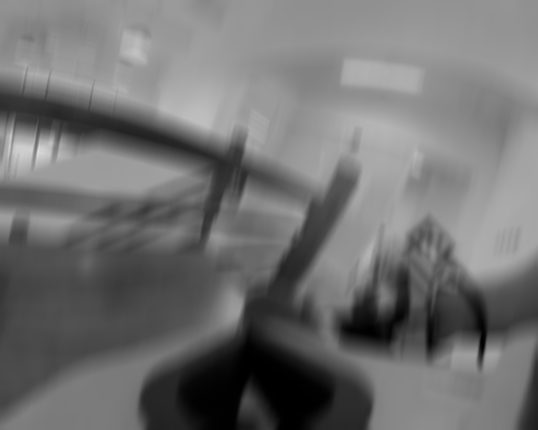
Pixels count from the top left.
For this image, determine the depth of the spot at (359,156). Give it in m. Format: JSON {"estimate_m": 3.13}
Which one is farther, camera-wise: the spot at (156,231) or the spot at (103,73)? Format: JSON {"estimate": "spot at (103,73)"}
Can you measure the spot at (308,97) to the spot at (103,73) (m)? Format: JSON {"estimate_m": 5.74}
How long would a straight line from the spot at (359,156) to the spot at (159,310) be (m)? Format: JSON {"estimate_m": 3.54}
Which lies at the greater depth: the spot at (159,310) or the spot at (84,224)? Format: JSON {"estimate": "spot at (84,224)"}
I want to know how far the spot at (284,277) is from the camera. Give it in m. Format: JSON {"estimate_m": 1.36}
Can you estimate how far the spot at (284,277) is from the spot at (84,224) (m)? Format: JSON {"estimate_m": 1.95}
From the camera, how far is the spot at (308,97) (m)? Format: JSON {"estimate_m": 3.76}
